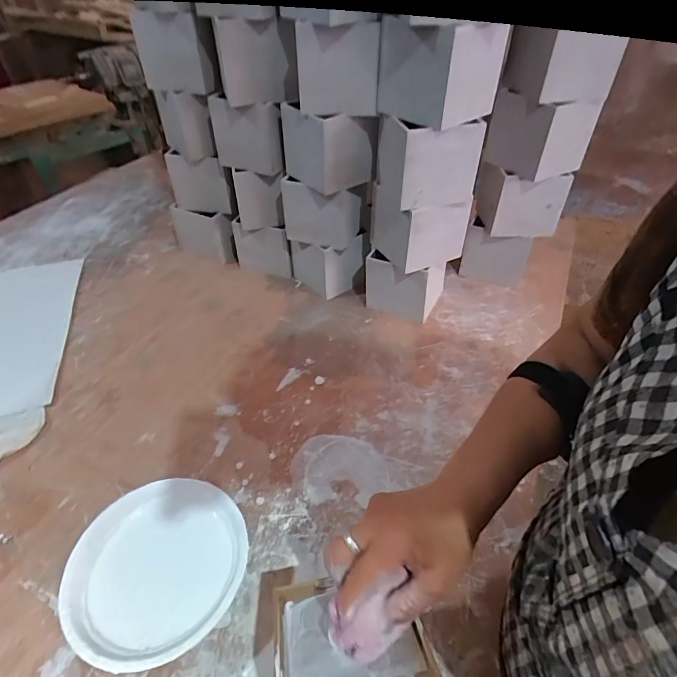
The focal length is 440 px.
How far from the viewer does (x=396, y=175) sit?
647mm

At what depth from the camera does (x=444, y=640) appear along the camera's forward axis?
1.392ft

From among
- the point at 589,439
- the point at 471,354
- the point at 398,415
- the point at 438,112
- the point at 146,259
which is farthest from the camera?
the point at 146,259

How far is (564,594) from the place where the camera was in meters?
0.236

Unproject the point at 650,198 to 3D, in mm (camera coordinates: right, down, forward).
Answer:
(1462, -655, 2075)

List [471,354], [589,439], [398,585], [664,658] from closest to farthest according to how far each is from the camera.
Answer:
[664,658], [589,439], [398,585], [471,354]

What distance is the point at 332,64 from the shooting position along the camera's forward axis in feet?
1.901

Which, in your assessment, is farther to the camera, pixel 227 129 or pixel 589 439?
pixel 227 129

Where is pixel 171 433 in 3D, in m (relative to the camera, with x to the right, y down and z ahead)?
(-0.230, 0.131, 0.611)

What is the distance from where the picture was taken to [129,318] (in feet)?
2.611

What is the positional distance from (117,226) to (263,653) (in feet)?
3.194

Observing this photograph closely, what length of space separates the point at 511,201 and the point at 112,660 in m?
0.766

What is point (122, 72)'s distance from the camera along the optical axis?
2023 mm

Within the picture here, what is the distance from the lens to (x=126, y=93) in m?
2.071

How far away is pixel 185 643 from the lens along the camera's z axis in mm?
390

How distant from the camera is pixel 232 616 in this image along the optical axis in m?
0.452

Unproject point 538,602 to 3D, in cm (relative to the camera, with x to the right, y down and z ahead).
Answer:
(12.7, 16.8, 28.2)

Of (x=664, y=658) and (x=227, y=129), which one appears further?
(x=227, y=129)

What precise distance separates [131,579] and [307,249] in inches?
21.28

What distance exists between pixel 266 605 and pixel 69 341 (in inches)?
21.64

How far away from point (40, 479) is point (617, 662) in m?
0.621

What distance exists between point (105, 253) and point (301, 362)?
1.849 ft
